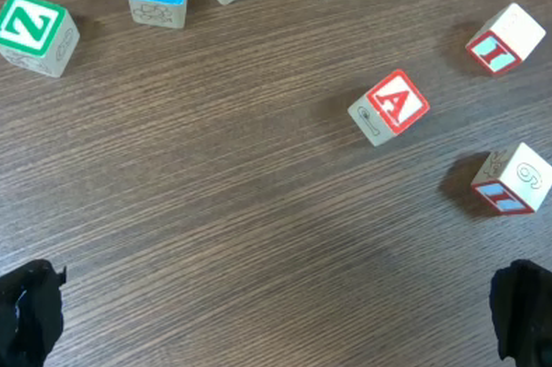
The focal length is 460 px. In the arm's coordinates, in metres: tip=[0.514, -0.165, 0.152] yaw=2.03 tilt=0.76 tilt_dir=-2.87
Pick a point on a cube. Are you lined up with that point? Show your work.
Cube: pixel (390, 107)
Where the gripper would land if lowered straight down: (231, 268)
Gap right in the picture ≈ 0.082 m
Gap up in the picture ≈ 0.088 m
Picture right, in the arm's axes = (cos(yaw), sin(yaw)) = (cos(2.03), sin(2.03)) = (-0.443, 0.896)
Picture up, in the arm's axes = (-sin(yaw), cos(yaw)) = (-0.896, -0.443)
Move = gap right * picture right + gap up * picture up = 0.082 * (-0.443, 0.896) + 0.088 * (-0.896, -0.443) = (-0.115, 0.034) m
Goal = tip + move = (0.514, -0.165) + (-0.115, 0.034) = (0.399, -0.131) m
Length of the move = sqrt((-0.115)^2 + 0.034^2) = 0.120 m
Lined up (within 0.02 m)? 0.120 >= 0.02, so no
